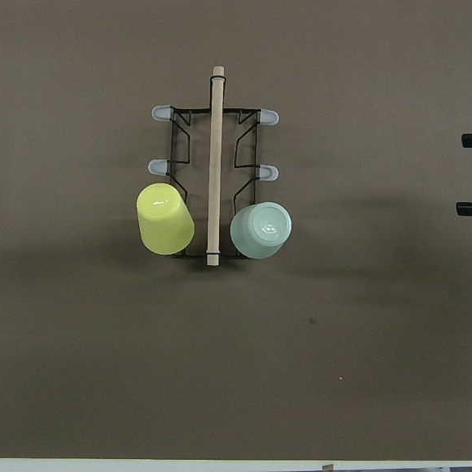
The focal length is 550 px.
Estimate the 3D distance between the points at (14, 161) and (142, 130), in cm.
20.6
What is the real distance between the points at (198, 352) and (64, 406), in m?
0.21
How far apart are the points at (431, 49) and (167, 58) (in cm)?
42.0
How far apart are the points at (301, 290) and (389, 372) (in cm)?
17.6
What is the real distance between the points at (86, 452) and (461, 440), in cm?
55.0
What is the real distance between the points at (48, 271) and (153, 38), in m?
0.40
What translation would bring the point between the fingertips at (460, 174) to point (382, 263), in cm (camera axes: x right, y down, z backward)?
-3.0, 13.2, -19.6
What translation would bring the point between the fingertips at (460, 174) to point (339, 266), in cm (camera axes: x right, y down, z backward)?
-9.6, 13.7, -19.6
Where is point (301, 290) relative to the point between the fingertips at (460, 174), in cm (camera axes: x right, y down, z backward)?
-15.5, 17.3, -19.3
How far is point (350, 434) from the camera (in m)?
0.81
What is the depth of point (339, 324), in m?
0.84
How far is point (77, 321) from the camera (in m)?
0.83
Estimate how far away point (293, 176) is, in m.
0.86
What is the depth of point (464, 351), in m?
0.83
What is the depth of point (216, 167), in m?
0.68
